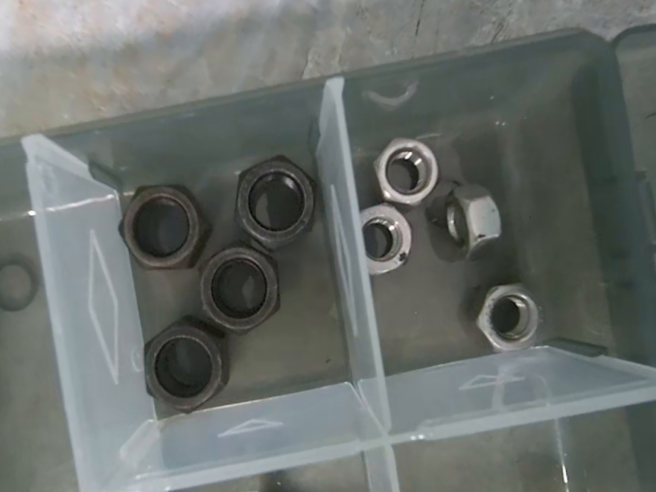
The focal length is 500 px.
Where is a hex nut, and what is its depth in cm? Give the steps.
Position in the image: (164, 225)
Endpoints: (120, 227), (209, 227)
Span in pixels = 209 - 120 = 89 px
Real span ≈ 2.6 cm
Distance = focal length · real span / span in pixels = 500 · 2.6 / 89 = 14.6 cm
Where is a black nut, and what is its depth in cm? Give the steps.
Position in the image: (273, 187)
Endpoints: (240, 227), (310, 176)
Span in pixels = √((310 - 240)² + (227 - 176)²) = 87 px
Real span ≈ 2.5 cm
Distance = focal length · real span / span in pixels = 500 · 2.5 / 87 = 14.4 cm
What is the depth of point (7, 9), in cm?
16.5
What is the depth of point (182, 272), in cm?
15.9
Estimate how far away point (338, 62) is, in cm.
16.5
